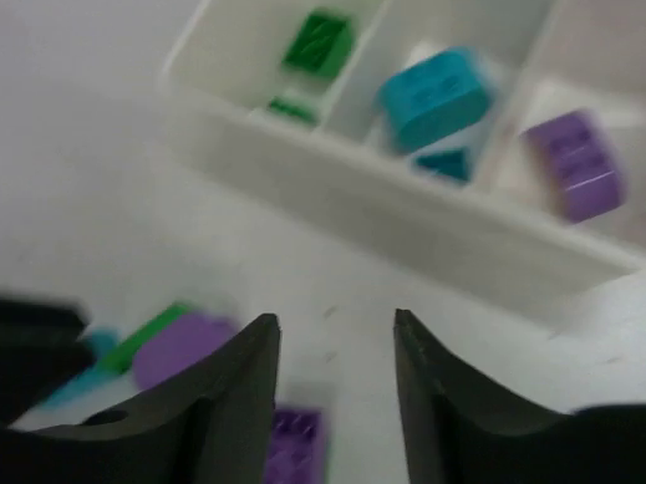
**Question:** I'm wondering how far point column 303, row 456 is from point column 142, row 295.
1. 11 cm
2. 16 cm
3. 7 cm
4. 25 cm
**Answer:** 2

**Question:** whats closer to the camera point column 583, row 344 or point column 15, row 377
1. point column 15, row 377
2. point column 583, row 344
**Answer:** 1

**Question:** what is distance of point column 303, row 456 to the camera
1. 57 cm
2. 25 cm
3. 38 cm
4. 17 cm
**Answer:** 2

**Question:** Point column 168, row 117 — depth?
1. 142 cm
2. 38 cm
3. 74 cm
**Answer:** 2

**Question:** What distance separates point column 168, row 117 from point column 308, row 70?
1. 12 cm
2. 50 cm
3. 31 cm
4. 20 cm
**Answer:** 1

**Question:** Point column 505, row 0 and point column 308, row 70: which of them is farther from the lens?
1. point column 505, row 0
2. point column 308, row 70
**Answer:** 2

**Question:** Point column 142, row 295 — depth?
1. 101 cm
2. 172 cm
3. 59 cm
4. 35 cm
**Answer:** 4

